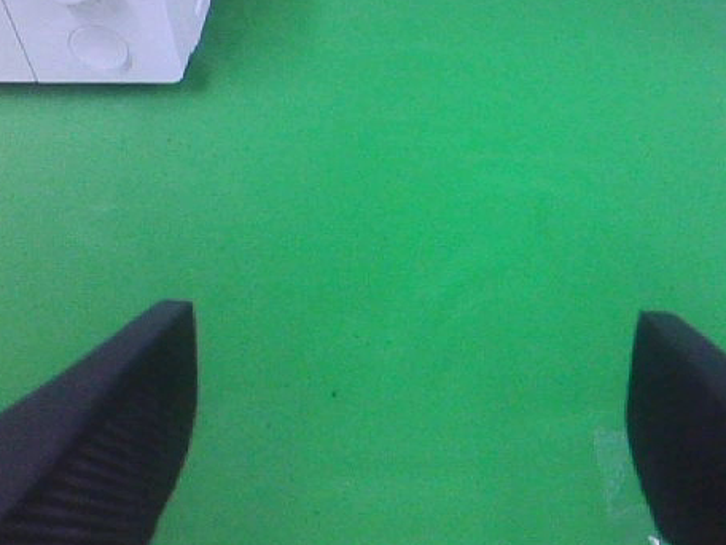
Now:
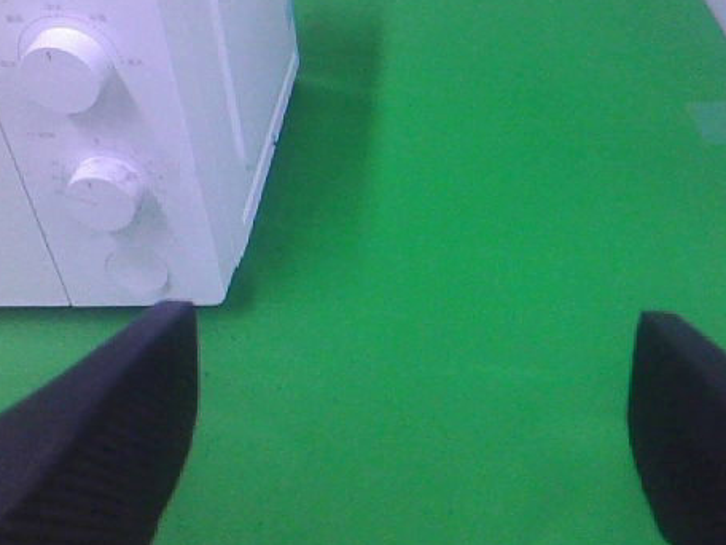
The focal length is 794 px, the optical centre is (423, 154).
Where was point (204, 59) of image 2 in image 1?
out of view
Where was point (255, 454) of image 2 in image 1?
[217, 206]
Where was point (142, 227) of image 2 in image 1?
[102, 5]
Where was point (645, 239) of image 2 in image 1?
[568, 38]
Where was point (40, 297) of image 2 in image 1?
[8, 76]
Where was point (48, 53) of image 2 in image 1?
out of view
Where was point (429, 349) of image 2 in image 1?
[370, 126]
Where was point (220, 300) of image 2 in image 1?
[179, 78]
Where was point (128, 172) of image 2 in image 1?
out of view
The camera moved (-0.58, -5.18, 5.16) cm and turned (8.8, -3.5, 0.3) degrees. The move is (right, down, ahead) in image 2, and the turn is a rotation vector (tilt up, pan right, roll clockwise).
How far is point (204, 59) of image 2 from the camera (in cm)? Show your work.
In image 1: out of view, so can't triangulate
Estimated depth: about 42.5 cm
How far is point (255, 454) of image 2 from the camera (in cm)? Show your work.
In image 1: (217, 206)
Lens distortion: small
Without the rotation = (217, 206) rotated by (-8.8, 3.5, -0.3) degrees = (265, 330)
Parallax in y = 330 - 454 = -124 px
Pixels from centre = 330 - 154 = 176 px
Depth = (focal length * move down - pixels from centre * move ahead) / parallax = (794 * (-5.18) - 176 * 5.16) / (-124) = (-4112.92 - 908.16) / (-124) = -5021.08 / (-124) = 40.5 cm
